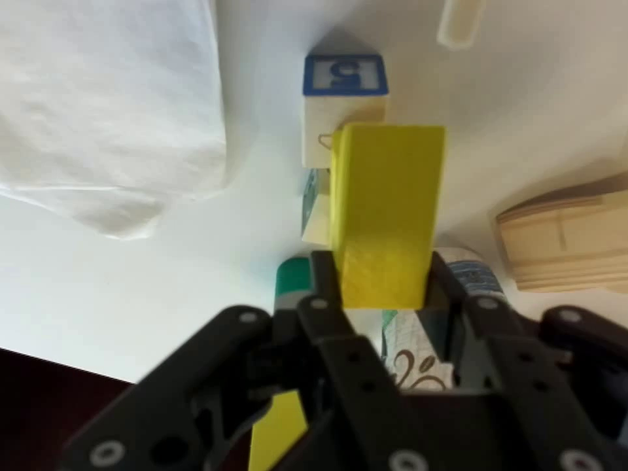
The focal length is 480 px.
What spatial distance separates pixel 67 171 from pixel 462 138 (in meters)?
0.177

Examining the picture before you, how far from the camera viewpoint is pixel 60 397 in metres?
0.800

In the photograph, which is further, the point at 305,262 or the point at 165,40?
the point at 305,262

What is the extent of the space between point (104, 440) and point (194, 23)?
141 millimetres

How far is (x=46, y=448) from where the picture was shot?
0.748 metres

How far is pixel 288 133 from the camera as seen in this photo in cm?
20.5

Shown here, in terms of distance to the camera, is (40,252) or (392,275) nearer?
(392,275)

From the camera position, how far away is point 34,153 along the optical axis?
0.208 meters

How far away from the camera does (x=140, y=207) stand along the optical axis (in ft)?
0.760

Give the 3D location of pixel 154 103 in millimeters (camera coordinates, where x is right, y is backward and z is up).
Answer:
(-65, -190, 54)

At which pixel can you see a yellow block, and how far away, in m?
(390, 195), 0.147 m

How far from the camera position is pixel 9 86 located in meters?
0.186

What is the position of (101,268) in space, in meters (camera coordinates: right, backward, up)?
(-0.123, -0.269, -0.019)

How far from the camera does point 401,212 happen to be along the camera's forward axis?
14.9cm

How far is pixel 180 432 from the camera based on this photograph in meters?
0.084

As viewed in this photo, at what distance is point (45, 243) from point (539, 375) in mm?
250

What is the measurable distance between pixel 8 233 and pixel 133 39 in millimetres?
144

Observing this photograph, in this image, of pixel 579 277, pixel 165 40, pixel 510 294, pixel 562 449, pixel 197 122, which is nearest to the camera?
pixel 562 449
